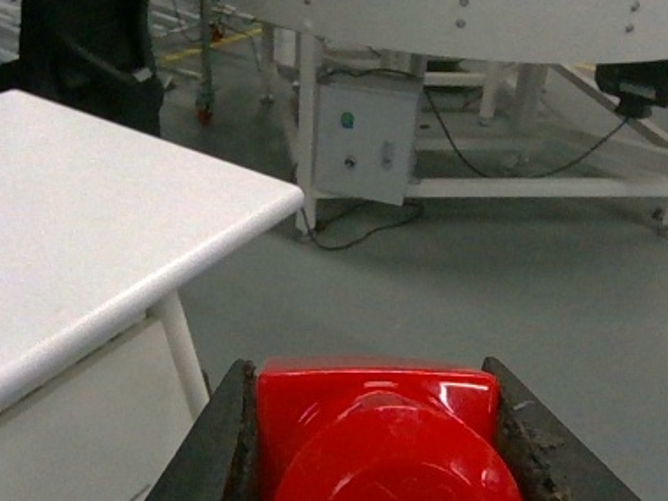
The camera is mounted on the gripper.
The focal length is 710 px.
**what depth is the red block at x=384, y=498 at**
0.071 m

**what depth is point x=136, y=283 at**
0.567 m

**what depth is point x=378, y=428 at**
0.075 m

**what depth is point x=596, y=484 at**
0.072 m

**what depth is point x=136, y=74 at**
1.590 m

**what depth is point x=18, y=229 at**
0.636 m

